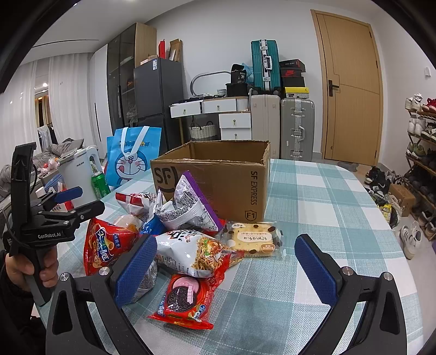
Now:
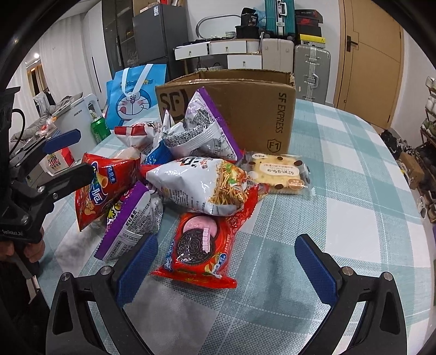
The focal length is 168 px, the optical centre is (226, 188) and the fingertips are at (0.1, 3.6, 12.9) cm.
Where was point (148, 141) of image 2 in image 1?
[144, 211]
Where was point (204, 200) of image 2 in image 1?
[188, 265]
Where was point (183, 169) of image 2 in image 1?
[172, 241]
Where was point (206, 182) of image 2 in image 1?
[189, 253]
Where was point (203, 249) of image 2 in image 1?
[187, 301]
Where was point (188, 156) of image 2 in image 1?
[177, 229]
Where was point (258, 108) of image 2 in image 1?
[235, 185]
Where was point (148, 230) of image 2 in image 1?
[146, 285]
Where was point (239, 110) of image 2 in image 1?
[220, 187]
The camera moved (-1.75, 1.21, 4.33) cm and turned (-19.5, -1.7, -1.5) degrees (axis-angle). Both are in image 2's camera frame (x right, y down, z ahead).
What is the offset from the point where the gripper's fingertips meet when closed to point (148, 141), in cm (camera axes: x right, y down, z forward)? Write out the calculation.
Match in image 1: (144, 211)
Lens distortion: too large to triangulate
Depth by eye ≈ 19.5 cm
Right of the camera ≈ -10.1 cm
Down from the camera ≈ -6.2 cm
Offset = (right, down, depth) - fingertips = (-10.1, -6.2, 19.5) - (0.1, 3.6, 12.9) = (-10.2, -9.8, 6.6) cm
Between the fingers? no
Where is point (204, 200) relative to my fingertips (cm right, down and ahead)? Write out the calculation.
Match in image 1: (188, 265)
Lens distortion: small
Corrected for the turn = (188, 265) rotated by (19.5, 1.7, 1.5) degrees = (195, 202)
Parallax in x = 195 - 204 = -9 px, too small to triangulate
Depth by eye ≈ 12.4 cm
Right of the camera = (x - centre x) × depth / focal length = (204 - 226) × 12.4 / 168 = -1.6 cm
Down from the camera = (y - centre y) × depth / focal length = (200 - 188) × 12.4 / 168 = 0.9 cm
Offset = (right, down, depth) - fingertips = (-1.6, 0.9, 12.4) - (0.1, 3.6, 12.9) = (-1.7, -2.7, -0.5) cm
Between the fingers? no
